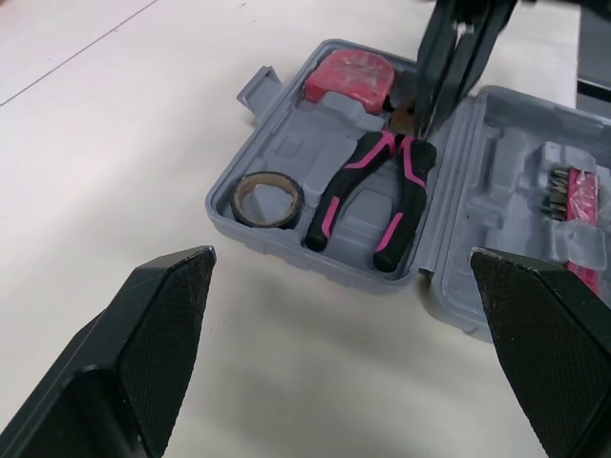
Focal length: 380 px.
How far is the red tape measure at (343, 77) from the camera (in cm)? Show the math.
Physical size: about 6.1 cm
Edges: (313, 71), (391, 87)
Apparent size = sqrt((391 - 313)^2 + (87 - 71)^2) = 80 px
Depth = focal length * physical size / apparent size = 380 * 6.1 / 80 = 29.0 cm
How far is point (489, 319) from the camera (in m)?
0.09
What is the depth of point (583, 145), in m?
0.27
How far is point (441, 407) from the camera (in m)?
0.17
